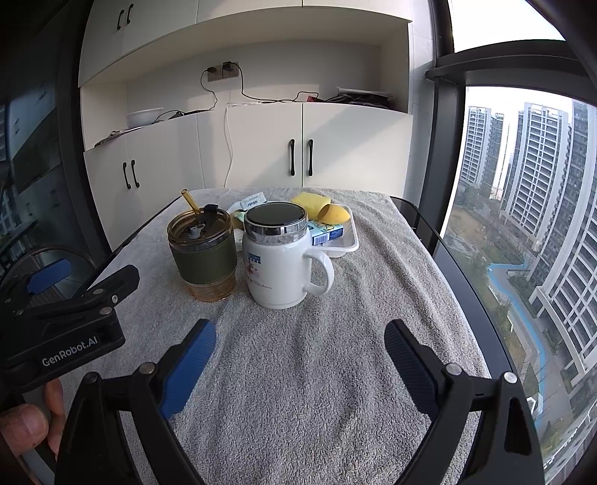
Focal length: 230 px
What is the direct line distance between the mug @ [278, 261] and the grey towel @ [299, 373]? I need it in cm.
As the crow flies, the mug to the grey towel is 12.5 centimeters.

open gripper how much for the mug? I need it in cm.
The mug has a width of 9.0 centimeters.

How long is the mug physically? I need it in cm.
Judging from the image, the mug is about 13.7 centimeters long.

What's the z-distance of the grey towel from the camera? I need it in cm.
From where the picture was taken, the grey towel is about 22.0 centimeters away.

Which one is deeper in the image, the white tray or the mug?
Looking at the mug and the white tray, the one further back is the white tray.

